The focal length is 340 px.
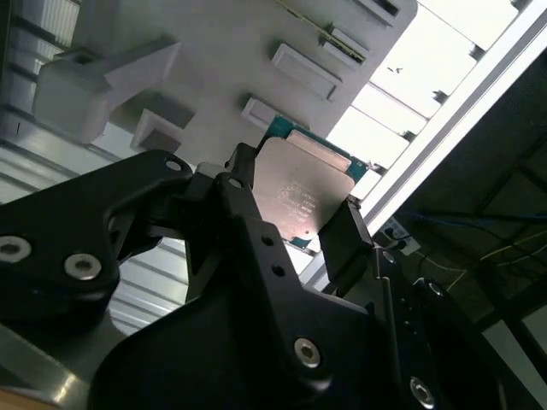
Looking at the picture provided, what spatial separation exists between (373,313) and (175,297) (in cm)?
37.7

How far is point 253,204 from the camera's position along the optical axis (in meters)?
0.102

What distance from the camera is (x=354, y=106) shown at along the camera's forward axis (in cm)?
29.1

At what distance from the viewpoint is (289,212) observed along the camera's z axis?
0.150 meters

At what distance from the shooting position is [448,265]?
1451 millimetres

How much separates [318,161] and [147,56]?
5.65 inches

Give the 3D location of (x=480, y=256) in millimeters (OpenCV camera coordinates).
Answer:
(864, 222, 1389)

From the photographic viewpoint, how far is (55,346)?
54mm

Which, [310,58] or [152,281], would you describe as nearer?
[310,58]

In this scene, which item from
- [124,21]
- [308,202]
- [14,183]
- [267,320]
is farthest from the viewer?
[14,183]

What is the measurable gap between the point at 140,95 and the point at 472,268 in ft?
4.956

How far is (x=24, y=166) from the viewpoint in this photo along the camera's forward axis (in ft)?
1.099

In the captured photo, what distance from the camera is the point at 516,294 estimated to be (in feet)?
4.931

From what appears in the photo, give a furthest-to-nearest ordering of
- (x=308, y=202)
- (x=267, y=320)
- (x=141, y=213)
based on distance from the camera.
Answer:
1. (x=308, y=202)
2. (x=141, y=213)
3. (x=267, y=320)

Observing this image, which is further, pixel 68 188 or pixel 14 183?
pixel 14 183

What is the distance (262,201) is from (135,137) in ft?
0.543

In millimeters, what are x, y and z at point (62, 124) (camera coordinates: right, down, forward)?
(-97, -37, 155)

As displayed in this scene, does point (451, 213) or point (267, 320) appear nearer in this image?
point (267, 320)

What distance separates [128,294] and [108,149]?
200mm

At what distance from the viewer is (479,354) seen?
8.9 cm

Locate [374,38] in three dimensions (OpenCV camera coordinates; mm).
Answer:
(78, -125, 254)

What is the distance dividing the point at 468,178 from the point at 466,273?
48.2 cm

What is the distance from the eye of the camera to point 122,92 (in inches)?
7.80
